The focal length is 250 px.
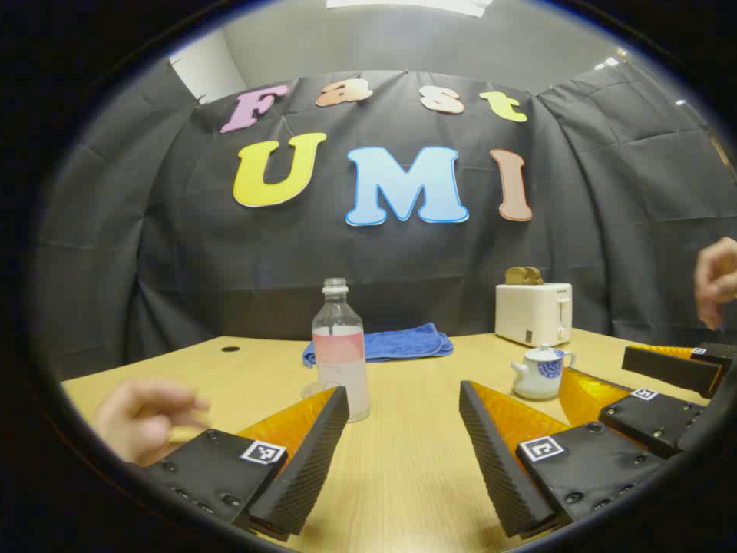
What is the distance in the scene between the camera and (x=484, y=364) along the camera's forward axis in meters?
0.44

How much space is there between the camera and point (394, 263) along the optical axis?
2.396ft

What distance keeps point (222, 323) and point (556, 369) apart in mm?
955

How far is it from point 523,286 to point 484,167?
0.49 metres

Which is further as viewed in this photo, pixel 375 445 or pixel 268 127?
pixel 268 127

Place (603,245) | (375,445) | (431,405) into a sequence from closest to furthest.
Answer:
(375,445) < (431,405) < (603,245)

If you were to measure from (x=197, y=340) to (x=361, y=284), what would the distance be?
0.71 m

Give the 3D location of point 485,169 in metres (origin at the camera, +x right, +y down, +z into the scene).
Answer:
(0.393, -0.428, 0.706)

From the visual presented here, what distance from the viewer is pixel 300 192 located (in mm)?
778

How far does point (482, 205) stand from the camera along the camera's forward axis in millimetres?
702

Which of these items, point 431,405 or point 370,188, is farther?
point 370,188

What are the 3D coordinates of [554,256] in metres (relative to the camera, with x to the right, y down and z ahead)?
(0.616, -0.080, 0.646)

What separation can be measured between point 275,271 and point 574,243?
1039mm

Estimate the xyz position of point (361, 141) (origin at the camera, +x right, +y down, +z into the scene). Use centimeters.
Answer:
(-4.1, -56.0, 77.8)

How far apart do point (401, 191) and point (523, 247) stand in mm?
452

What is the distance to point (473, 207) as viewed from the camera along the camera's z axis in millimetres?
705

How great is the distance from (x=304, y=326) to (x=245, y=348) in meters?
0.21

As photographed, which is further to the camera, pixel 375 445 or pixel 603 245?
pixel 603 245

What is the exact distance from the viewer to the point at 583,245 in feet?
2.07

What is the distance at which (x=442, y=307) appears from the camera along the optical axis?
70.9 cm

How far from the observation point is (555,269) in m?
0.64

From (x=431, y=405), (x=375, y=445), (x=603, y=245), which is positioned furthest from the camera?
(x=603, y=245)

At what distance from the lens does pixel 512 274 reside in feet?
2.05
